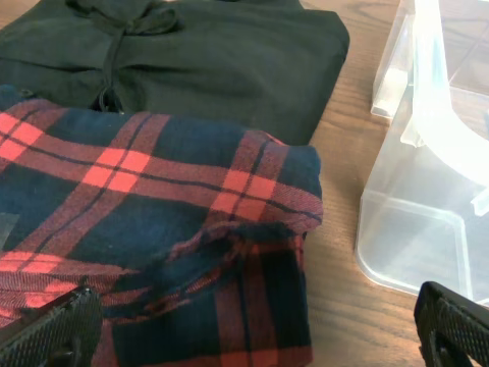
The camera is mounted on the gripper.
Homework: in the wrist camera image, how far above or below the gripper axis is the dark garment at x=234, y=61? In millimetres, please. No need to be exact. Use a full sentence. The gripper's vertical error to the dark garment at x=234, y=61, expressed in its own frame, is 44 mm up.
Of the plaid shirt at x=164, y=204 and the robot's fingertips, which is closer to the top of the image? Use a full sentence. The plaid shirt at x=164, y=204 is nearer the top of the image than the robot's fingertips.
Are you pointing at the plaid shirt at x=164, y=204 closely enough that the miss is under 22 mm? no
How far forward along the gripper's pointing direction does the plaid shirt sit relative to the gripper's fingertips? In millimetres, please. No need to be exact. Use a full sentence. The fingertips would draw level with the plaid shirt after a forward move of 88 mm.
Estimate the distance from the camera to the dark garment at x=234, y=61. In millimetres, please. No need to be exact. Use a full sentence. The camera sees the dark garment at x=234, y=61 at a depth of 259 mm.
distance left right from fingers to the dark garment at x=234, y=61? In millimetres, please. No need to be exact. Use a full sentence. Seen from the wrist camera, the dark garment at x=234, y=61 is offset from the fingertips by 12 mm left.
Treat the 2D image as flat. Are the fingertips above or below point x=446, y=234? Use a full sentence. The fingertips appear below point x=446, y=234 in the 2D image.
